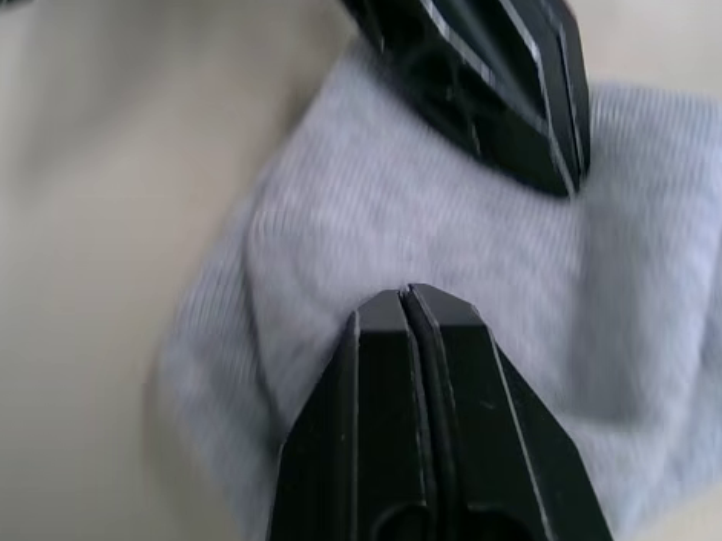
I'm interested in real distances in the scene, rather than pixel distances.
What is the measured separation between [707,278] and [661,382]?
23 mm

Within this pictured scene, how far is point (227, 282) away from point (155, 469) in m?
0.032

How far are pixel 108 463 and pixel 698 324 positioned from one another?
0.097m

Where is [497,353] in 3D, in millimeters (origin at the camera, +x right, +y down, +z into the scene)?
(17, 10, 73)

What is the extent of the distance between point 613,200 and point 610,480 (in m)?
0.051

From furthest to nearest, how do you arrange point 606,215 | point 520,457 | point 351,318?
point 606,215 → point 351,318 → point 520,457

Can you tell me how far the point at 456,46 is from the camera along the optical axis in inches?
3.90

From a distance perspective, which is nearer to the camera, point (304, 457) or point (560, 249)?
point (304, 457)

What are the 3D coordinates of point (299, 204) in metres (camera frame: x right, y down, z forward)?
(-0.010, -0.011, 0.102)

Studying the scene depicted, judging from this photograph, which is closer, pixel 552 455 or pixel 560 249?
pixel 552 455

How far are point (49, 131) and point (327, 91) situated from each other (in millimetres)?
70

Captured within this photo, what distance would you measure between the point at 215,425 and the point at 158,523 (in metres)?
0.018

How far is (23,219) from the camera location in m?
0.127

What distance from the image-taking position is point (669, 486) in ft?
0.290

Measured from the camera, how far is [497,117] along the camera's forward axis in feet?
0.340

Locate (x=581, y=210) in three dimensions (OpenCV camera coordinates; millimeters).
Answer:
(41, -11, 111)

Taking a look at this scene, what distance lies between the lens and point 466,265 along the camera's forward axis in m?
0.107

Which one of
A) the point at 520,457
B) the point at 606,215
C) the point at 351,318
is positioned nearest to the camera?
the point at 520,457

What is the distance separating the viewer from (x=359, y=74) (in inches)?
4.57

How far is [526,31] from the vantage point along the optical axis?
3.92 inches

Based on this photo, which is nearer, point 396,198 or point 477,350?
point 477,350

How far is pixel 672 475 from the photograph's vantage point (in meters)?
0.089

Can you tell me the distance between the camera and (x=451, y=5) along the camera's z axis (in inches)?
3.88
